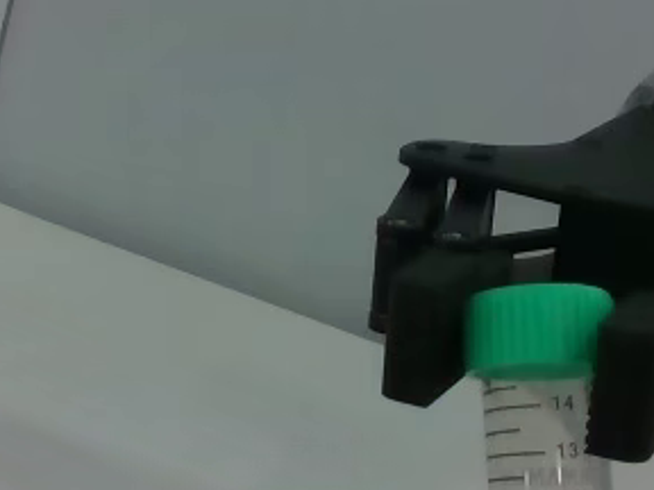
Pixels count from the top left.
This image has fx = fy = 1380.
| distance from the surface at (x=303, y=320) to the surface at (x=430, y=475) | 17.5 cm |
| lens-to-surface at (x=332, y=46) distance | 80.5 cm |
| Euclidean distance the surface at (x=146, y=307) to the surface at (x=337, y=203) | 13.6 cm |
| front-most of the surface at (x=430, y=475), the surface at (x=303, y=320) | the surface at (x=430, y=475) |
